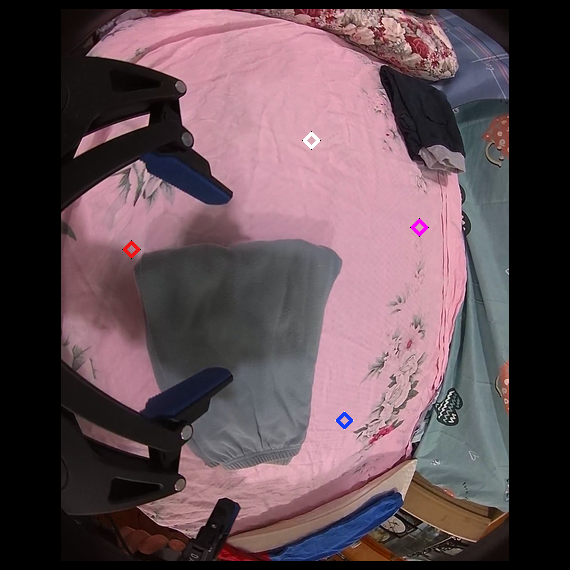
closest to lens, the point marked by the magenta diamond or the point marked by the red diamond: The point marked by the red diamond.
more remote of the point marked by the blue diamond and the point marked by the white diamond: The point marked by the blue diamond.
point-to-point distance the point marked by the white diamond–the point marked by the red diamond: 9.1 inches.
